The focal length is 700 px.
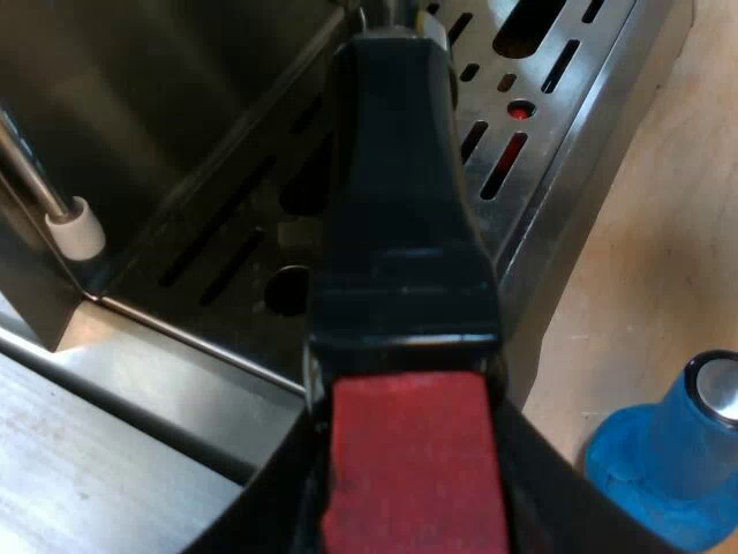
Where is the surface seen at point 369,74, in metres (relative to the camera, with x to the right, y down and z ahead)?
(-0.002, -0.039, 0.124)

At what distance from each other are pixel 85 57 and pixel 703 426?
192 mm

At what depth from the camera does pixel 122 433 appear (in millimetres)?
201

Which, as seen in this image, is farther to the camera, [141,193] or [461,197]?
[141,193]

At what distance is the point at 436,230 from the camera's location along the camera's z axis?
100 mm

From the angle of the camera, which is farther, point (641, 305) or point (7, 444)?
point (641, 305)

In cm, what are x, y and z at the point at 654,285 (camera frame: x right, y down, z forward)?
(11.2, -0.4, 28.6)

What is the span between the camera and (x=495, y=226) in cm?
23.5

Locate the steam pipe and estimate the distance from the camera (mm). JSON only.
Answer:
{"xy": [67, 215], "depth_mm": 195}

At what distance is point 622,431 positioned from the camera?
234 millimetres

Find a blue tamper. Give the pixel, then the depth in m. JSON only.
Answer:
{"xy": [680, 450], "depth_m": 0.196}

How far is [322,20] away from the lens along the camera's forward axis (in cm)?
29.7

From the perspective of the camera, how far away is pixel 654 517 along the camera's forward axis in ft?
0.708

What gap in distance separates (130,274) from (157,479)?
0.071m

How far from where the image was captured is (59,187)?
0.193 meters

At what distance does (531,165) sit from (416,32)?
0.125m

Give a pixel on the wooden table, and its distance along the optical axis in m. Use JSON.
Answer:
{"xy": [657, 231], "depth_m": 0.302}

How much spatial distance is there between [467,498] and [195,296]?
0.157m

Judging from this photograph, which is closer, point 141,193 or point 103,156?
point 103,156

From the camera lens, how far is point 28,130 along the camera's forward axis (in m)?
0.183
